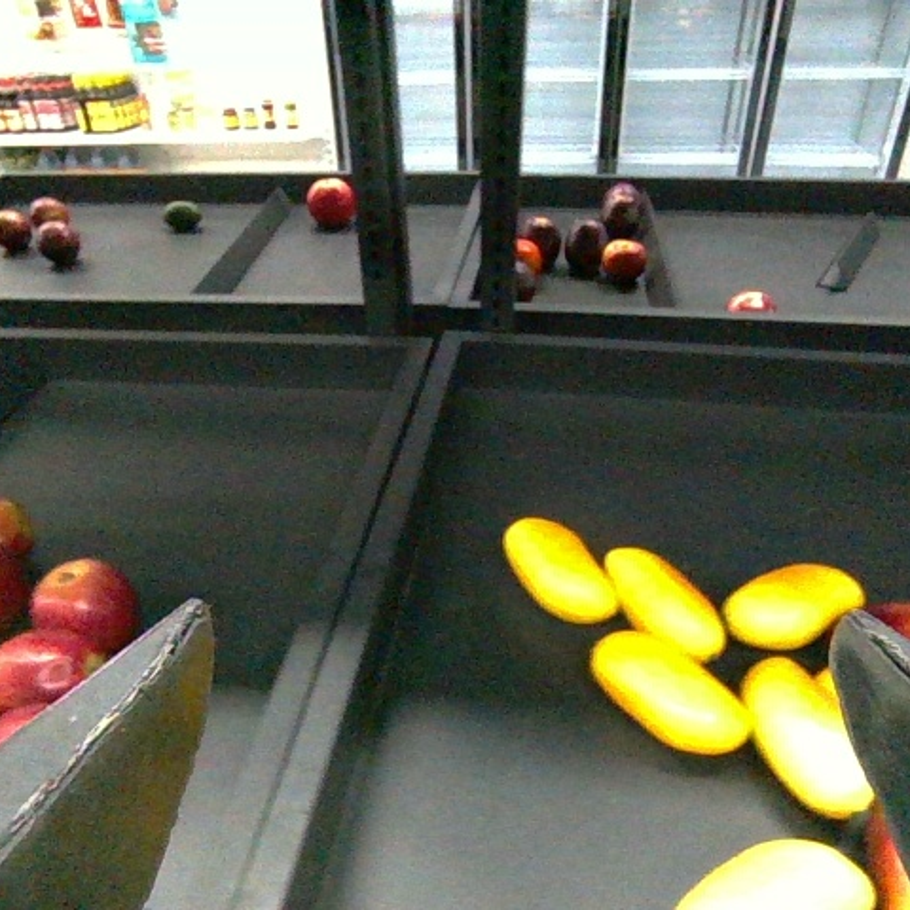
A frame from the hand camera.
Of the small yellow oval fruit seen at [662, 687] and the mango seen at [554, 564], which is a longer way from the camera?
The mango
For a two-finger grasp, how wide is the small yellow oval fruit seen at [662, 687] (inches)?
About 2.3 inches
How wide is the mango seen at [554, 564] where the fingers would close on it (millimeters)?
About 64 millimeters
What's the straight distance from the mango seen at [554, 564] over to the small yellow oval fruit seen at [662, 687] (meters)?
About 0.146 meters
